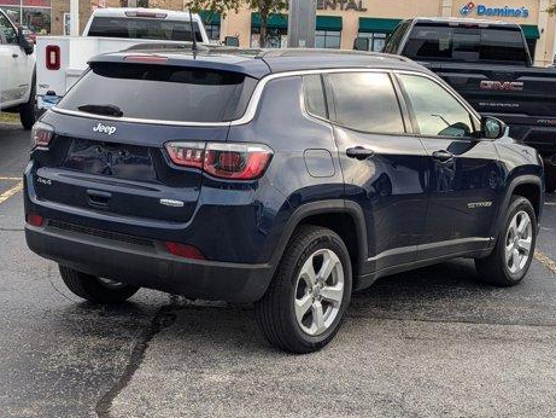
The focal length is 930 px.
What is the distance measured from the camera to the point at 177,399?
183 inches

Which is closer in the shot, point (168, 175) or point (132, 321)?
point (168, 175)

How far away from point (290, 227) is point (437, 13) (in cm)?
4766

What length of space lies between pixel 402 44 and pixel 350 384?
780cm

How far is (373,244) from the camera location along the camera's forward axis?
5722 mm

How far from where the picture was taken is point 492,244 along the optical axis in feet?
22.6

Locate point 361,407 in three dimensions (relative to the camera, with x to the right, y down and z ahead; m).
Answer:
(0.41, 0.99, 4.62)

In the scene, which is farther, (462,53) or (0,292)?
(462,53)

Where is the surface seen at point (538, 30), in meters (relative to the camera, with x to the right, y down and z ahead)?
(14.02, -9.57, 50.01)

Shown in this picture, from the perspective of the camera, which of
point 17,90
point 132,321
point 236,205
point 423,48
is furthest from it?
point 17,90

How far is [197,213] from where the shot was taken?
16.1 feet

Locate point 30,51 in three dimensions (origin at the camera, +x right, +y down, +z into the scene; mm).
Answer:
(-3932, -2503, 14819)

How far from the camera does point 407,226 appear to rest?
19.6 ft

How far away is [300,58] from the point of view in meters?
5.62

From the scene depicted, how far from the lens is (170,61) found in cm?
531

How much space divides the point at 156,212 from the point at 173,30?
9.46 m

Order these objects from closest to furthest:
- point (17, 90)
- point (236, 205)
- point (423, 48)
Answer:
point (236, 205), point (423, 48), point (17, 90)

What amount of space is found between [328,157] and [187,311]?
1.58 meters

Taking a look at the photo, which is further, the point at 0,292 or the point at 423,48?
the point at 423,48

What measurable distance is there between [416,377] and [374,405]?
52 centimetres

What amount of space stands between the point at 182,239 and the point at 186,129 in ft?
1.93

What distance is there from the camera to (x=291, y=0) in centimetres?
1344

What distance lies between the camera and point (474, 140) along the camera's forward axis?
6681 millimetres
